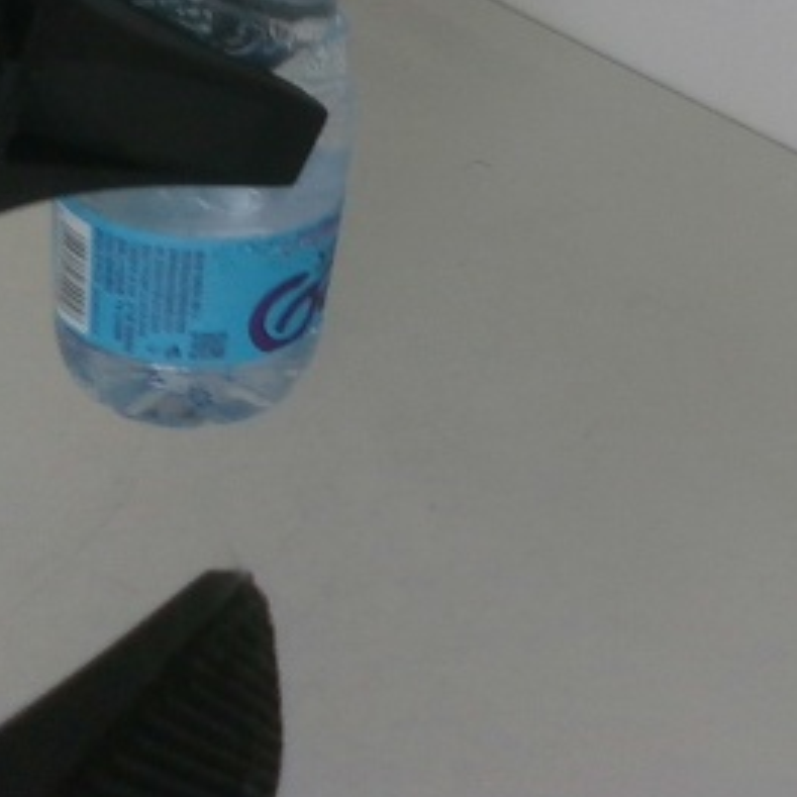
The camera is 34.6 cm above the work surface.
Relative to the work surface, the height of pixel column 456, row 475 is 0.0 cm.
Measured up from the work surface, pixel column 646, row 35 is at 3.2 cm.
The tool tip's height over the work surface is 24.8 cm.
